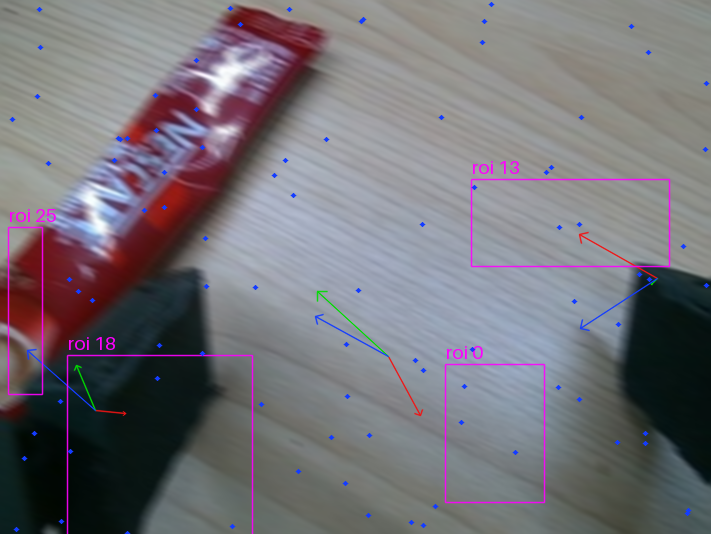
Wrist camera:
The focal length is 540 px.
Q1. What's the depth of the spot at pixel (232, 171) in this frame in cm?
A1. 12.6cm.

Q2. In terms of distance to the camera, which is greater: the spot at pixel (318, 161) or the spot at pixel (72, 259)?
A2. The spot at pixel (318, 161).

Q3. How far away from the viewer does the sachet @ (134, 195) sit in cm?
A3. 10.6cm.

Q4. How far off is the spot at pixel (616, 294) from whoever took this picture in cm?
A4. 10.9cm.

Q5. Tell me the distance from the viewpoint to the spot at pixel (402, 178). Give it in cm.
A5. 12.4cm.

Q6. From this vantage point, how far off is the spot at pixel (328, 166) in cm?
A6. 12.7cm.

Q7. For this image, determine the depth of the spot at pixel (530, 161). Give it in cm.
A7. 12.5cm.

